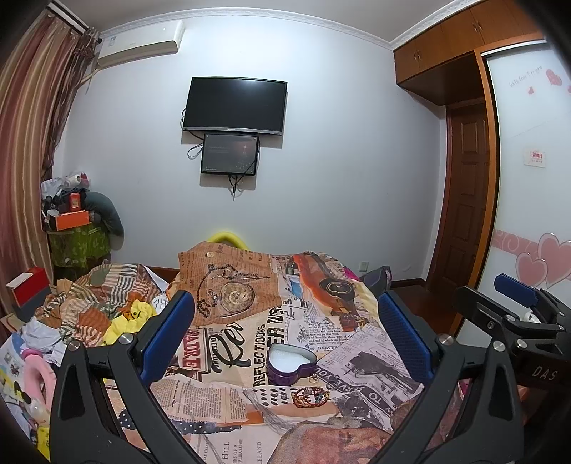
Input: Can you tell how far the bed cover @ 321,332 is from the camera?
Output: Around 0.51m.
